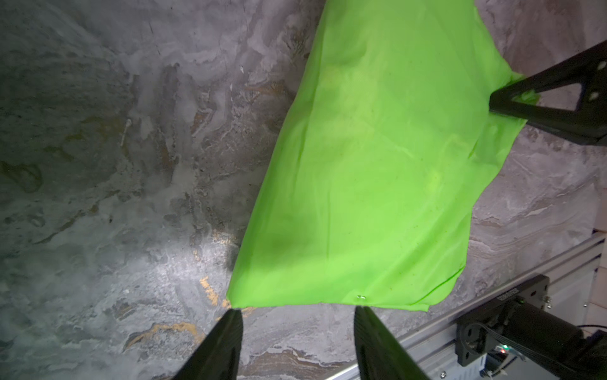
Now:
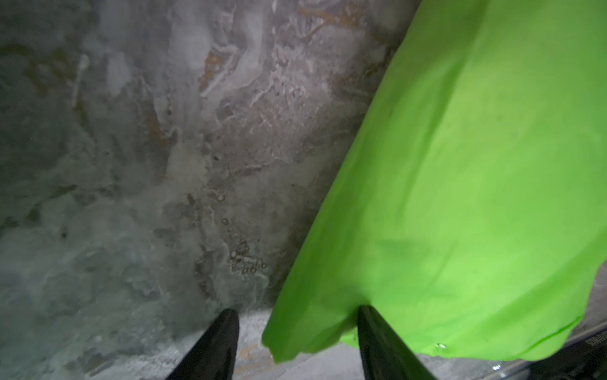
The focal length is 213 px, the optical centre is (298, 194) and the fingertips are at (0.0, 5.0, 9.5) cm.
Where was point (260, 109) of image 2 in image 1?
[226, 141]
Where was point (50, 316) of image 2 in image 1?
[97, 275]
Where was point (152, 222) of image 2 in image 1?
[163, 210]
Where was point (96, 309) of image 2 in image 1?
[126, 270]
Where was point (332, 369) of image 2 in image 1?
[292, 319]
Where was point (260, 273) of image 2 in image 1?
[233, 243]
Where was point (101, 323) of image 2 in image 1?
[129, 280]
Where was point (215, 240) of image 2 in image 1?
[202, 221]
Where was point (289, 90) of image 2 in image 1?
[243, 129]
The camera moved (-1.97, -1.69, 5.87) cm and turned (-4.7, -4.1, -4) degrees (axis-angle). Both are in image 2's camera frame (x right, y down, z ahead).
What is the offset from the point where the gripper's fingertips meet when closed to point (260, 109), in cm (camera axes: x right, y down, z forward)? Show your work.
Same point in image 1: (226, 141)
Lens distortion: small
Without the rotation = (226, 141) rotated by (4.7, 4.1, 4) degrees = (246, 119)
Disparity in x = 246 - 260 = -14 px
Pixels from centre = 246 - 298 = -52 px
Depth = (focal length * move right - pixels from centre * move ahead) / disparity = (213 * (-1.97) - (-52) * 5.87) / (-14) = (-419.61 - (-305.24)) / (-14) = -114.37 / (-14) = 8.2 cm
Right of the camera ~ -1.5 cm
Down from the camera ~ -3.1 cm
Offset = (right, down, depth) - fingertips = (-1.5, -3.1, 8.2) - (0.0, 5.0, 9.5) = (-1.5, -8.1, -1.3) cm
If I closed now, would that point be between the fingertips? no
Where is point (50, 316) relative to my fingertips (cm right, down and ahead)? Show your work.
Same point in image 1: (97, 275)
Lens distortion: small
Without the rotation = (97, 275) rotated by (4.7, 4.1, 4) degrees = (124, 239)
Disparity in y = 239 - 316 = -77 px
Pixels from centre = 239 - 194 = 45 px
Depth = (focal length * move down - pixels from centre * move ahead) / disparity = (213 * (-1.69) - 45 * 5.87) / (-77) = (-359.97 - 264.15) / (-77) = -624.12 / (-77) = 8.1 cm
Right of the camera ~ -9.5 cm
Down from the camera ~ 4.4 cm
Offset = (right, down, depth) - fingertips = (-9.5, 4.4, 8.1) - (0.0, 5.0, 9.5) = (-9.5, -0.6, -1.4) cm
If I closed now, would that point be between the fingertips? no
